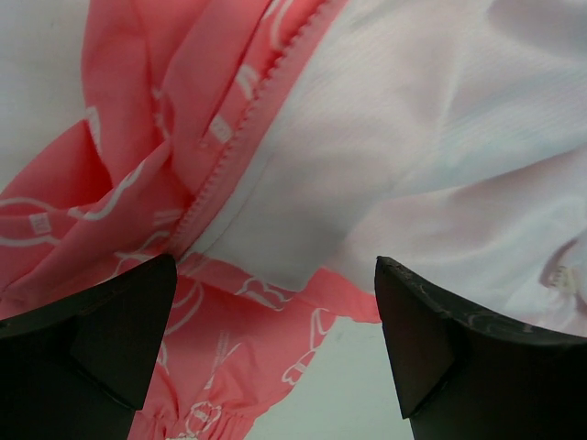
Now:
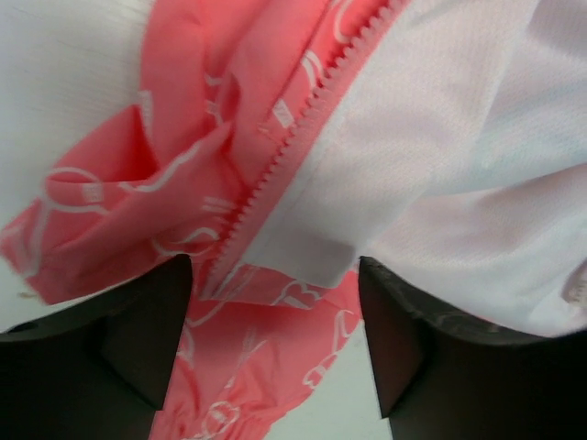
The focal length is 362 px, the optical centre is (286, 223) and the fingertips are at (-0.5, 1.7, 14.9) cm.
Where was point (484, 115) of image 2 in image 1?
[444, 115]
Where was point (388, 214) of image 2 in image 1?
[354, 219]
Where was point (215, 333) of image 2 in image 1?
[188, 339]
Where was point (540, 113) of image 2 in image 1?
[506, 109]
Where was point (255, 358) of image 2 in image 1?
[232, 359]
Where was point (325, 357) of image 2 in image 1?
[303, 354]
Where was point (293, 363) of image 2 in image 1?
[271, 362]
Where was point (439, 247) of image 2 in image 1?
[410, 246]
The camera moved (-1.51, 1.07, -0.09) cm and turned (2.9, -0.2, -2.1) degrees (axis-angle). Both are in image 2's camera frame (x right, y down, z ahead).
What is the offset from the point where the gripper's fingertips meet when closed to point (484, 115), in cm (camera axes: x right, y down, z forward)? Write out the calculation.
Same point in image 1: (444, 115)
Lens distortion: small
Without the rotation = (444, 115) rotated by (-2.9, 0.2, 2.1) degrees = (447, 140)
Disparity in x = 447 − 484 = -37 px
Pixels from centre = 447 − 286 = 161 px
Depth = (focal length × move right − pixels from centre × move ahead) ÷ disparity = (362 × (-1.51) − 161 × (-0.09)) ÷ (-37) = (-546.62 − (-14.49)) ÷ (-37) = -532.13 ÷ (-37) = 14.4 cm
Right of the camera = (x − centre x) × depth ÷ focal length = (484 − 286) × 14.4 ÷ 362 = 7.9 cm
Down from the camera = (y − centre y) × depth ÷ focal length = (115 − 223) × 14.4 ÷ 362 = -4.3 cm
Offset = (right, down, depth) − fingertips = (7.9, -4.3, 14.4) − (-0.5, 1.7, 14.9) = (8.4, -6.0, -0.5) cm
Between the fingers? no
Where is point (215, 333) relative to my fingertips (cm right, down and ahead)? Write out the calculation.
Same point in image 1: (188, 339)
Lens distortion: small
Without the rotation = (188, 339) rotated by (-2.9, 0.2, 2.1) degrees = (183, 356)
Disparity in x = 183 − 215 = -32 px
Pixels from centre = 183 − 286 = -103 px
Depth = (focal length × move right − pixels from centre × move ahead) ÷ disparity = (362 × (-1.51) − (-103) × (-0.09)) ÷ (-32) = (-546.62 − 9.27) ÷ (-32) = -555.89 ÷ (-32) = 17.4 cm
Right of the camera = (x − centre x) × depth ÷ focal length = (215 − 286) × 17.4 ÷ 362 = -3.4 cm
Down from the camera = (y − centre y) × depth ÷ focal length = (333 − 223) × 17.4 ÷ 362 = 5.3 cm
Offset = (right, down, depth) − fingertips = (-3.4, 5.3, 17.4) − (-0.5, 1.7, 14.9) = (-2.9, 3.6, 2.5) cm
Between the fingers? no
